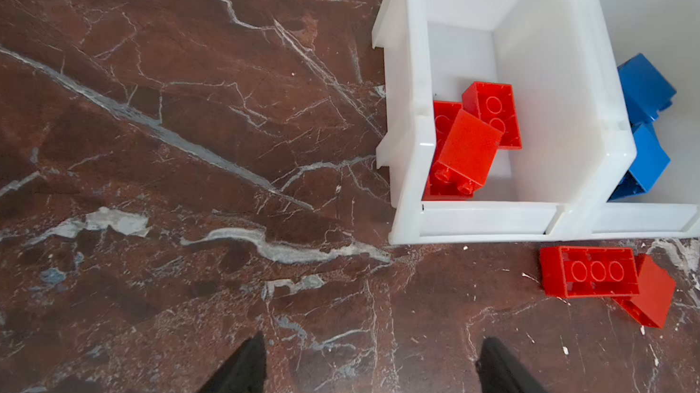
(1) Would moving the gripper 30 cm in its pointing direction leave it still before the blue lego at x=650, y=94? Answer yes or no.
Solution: no
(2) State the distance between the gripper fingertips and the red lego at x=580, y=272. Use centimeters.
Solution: 19.4 cm
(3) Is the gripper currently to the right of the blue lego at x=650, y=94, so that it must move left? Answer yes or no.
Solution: no
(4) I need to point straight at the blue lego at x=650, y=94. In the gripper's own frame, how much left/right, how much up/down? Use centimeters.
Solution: right by 21.3 cm, then up by 3.0 cm
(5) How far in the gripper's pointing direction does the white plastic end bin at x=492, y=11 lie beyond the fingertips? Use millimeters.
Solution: 220 mm
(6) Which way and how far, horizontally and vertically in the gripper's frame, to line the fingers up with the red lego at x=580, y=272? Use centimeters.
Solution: right by 14.6 cm, then down by 6.8 cm
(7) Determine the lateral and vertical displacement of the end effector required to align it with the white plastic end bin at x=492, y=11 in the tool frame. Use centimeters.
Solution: right by 9.9 cm, then up by 8.2 cm
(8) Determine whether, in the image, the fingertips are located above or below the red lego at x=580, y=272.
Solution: below
